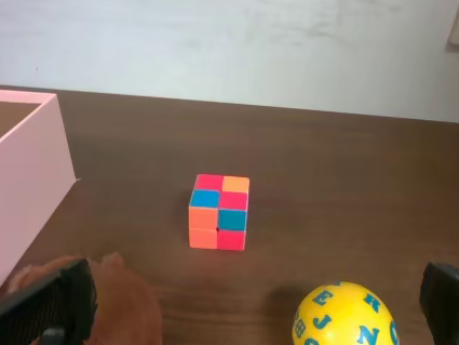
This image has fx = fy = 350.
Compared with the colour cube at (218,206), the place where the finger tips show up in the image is lower.
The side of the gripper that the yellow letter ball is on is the right.
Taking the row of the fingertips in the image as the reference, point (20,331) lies below it.
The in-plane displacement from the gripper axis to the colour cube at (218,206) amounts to 4 cm left and 10 cm down.
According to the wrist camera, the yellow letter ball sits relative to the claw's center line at 10 cm down.
